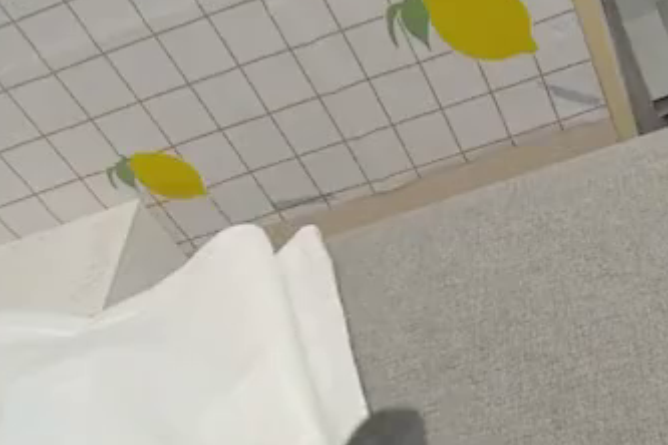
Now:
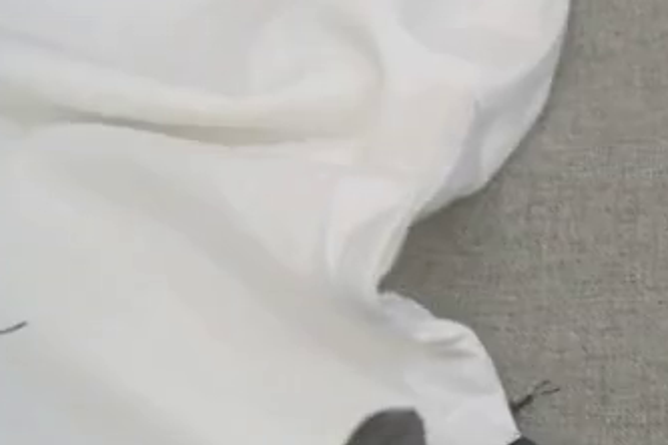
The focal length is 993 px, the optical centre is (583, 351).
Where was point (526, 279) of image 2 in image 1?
out of view
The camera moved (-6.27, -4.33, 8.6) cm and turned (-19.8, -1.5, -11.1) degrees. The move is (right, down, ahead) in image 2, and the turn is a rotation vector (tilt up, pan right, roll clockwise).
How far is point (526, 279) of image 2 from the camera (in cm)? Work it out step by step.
Same point in image 1: out of view, so can't triangulate
Depth by eye: about 21.8 cm
